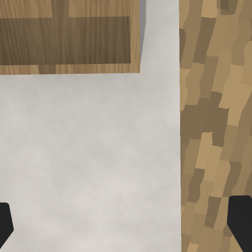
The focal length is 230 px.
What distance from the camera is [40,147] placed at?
0.201 metres

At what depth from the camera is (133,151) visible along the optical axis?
0.651ft

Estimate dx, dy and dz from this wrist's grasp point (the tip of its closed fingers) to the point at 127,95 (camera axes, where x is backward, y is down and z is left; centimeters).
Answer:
(-7.5, -6.8, -0.5)

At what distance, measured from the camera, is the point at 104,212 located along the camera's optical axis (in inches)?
8.41

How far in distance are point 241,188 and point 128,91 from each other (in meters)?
0.133

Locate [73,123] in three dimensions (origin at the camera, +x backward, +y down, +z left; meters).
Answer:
(-0.195, -0.003, 0.044)

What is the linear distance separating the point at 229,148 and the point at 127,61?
113 millimetres

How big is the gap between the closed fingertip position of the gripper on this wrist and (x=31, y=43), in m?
0.142

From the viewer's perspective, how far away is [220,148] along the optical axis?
0.197 m

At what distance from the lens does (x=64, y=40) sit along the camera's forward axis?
0.177m

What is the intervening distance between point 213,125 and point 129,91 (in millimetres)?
76

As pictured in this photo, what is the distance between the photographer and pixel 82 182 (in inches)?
8.16

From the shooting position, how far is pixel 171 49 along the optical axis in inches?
7.00

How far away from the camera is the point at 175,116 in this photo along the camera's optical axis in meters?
0.190

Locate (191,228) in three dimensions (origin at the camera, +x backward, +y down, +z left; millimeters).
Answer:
(-216, 97, -62)

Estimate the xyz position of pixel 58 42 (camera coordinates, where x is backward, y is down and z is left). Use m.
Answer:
(-0.177, -0.063, 0.051)

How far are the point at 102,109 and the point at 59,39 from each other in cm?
6.2

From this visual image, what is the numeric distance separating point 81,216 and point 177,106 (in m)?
0.132

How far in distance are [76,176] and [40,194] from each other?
0.126ft

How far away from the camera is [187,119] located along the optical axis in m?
0.192
